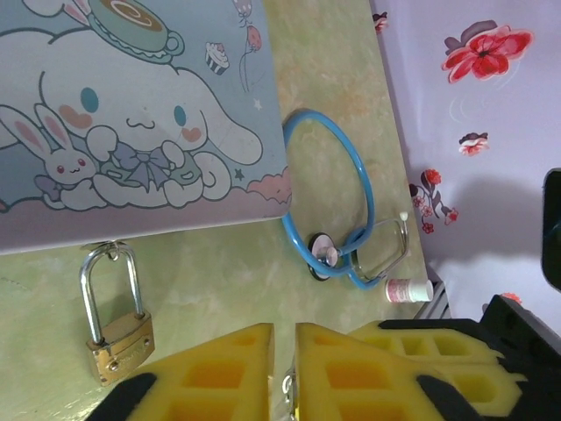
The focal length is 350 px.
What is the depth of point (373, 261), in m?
0.43
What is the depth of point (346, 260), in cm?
35.8
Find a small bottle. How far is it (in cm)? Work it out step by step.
Pixel: (408, 288)
Edge pixels: (385, 291), (433, 291)
Apparent size = 433 - 385 = 48 px
Actual size ~ 5.6 cm
Depth = focal length * actual size / apparent size = 350 * 5.6 / 48 = 40.8 cm
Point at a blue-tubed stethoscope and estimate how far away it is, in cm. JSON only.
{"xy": [369, 198], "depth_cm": 42.1}
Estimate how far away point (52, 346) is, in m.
0.15
